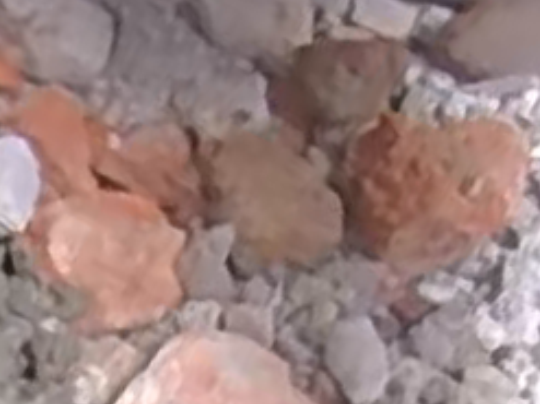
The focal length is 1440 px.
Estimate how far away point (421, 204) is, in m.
0.44
